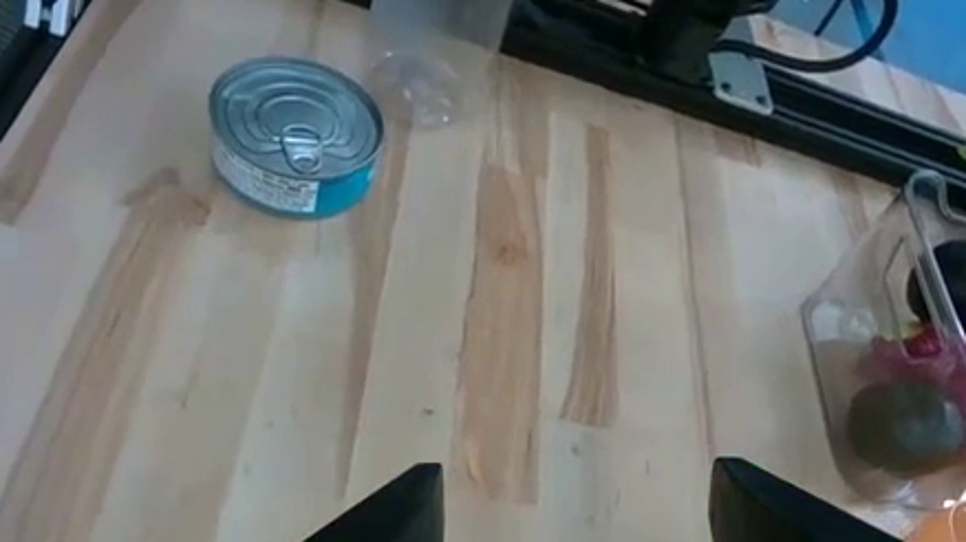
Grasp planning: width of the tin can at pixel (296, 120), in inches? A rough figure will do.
I'd put it at 3 in.
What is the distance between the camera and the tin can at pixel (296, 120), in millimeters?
Looks like 362 mm.
